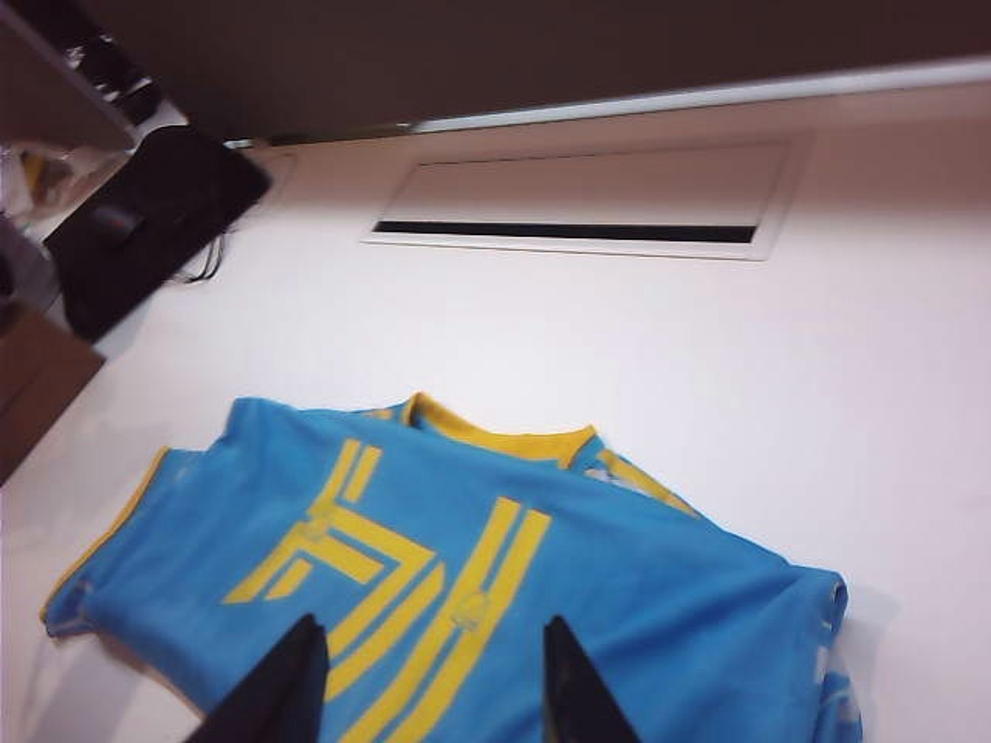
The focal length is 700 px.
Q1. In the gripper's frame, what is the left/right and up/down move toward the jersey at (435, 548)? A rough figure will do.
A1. 4 centimetres left, 23 centimetres down

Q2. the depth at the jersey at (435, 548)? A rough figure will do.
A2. 42 centimetres

